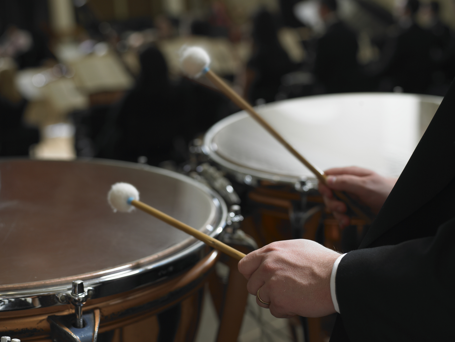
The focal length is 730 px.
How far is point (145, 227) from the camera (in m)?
1.156
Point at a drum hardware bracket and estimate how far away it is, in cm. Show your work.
Pixel: (77, 299)
Edge pixels: (77, 280), (77, 328)
Size in the image = 328 - 280 = 48 px
Physical size: about 6.2 cm
Depth = focal length * physical size / size in the image = 730 * 6.2 / 48 = 94.3 cm
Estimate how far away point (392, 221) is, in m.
0.940
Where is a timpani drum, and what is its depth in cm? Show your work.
Pixel: (320, 144)
Edge pixels: (236, 180), (440, 100)
Size in the image = sqrt((440 - 236)^2 + (180 - 100)^2) = 219 px
Physical size: about 45.9 cm
Depth = focal length * physical size / size in the image = 730 * 45.9 / 219 = 153.0 cm
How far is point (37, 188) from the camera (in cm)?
134.5
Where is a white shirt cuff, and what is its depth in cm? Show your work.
Pixel: (333, 283)
Edge pixels: (335, 310), (338, 257)
Size in the image = sqrt((338 - 335)^2 + (310 - 257)^2) = 53 px
Physical size: about 6.7 cm
Depth = focal length * physical size / size in the image = 730 * 6.7 / 53 = 92.3 cm
